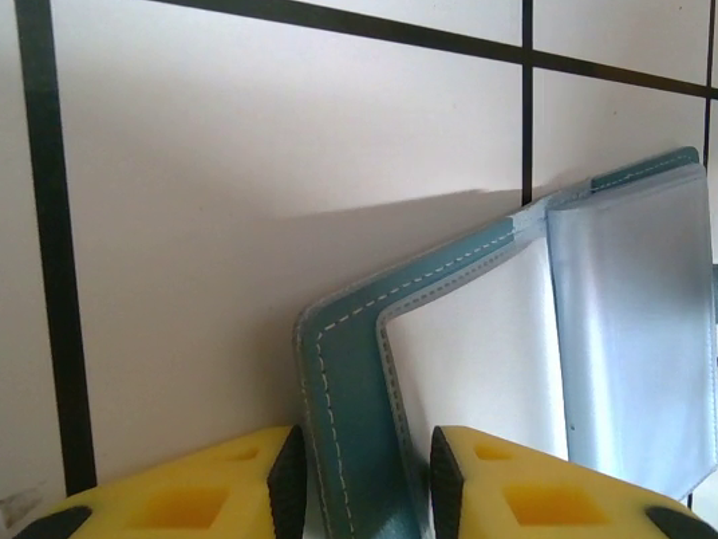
Along the optical axis, what's the offset from point (16, 498) to the card holder at pixel (628, 335)?
A. 2.5 in B. 4.3 in

A

How far back is point (501, 385) relative to point (8, 126), as seen by the camera?
A. 1.9 in B. 3.7 in C. 7.2 in D. 1.0 in

A

Is point (240, 271) at less than 1 in from the camera?
A. Yes B. No

B

How far does point (24, 318) lie from the point of view of this shot?
A. 6.6 in B. 10.3 in C. 2.7 in D. 4.2 in

C

What distance is point (228, 361) from the camera at?
A. 7.2 in B. 3.4 in

B

Find the distance between point (469, 270) and the camera.
A. 8.1 in B. 4.1 in C. 31.1 in D. 15.8 in

B

Estimate, in the real 3D scene, the distance from the card holder at pixel (628, 335) to point (469, 270).
A. 20.5 in B. 4.8 in C. 2.3 in D. 9.9 in

C

How much distance lies between point (8, 126) and point (501, 385), point to point?
A. 7.5 in B. 3.9 in

B

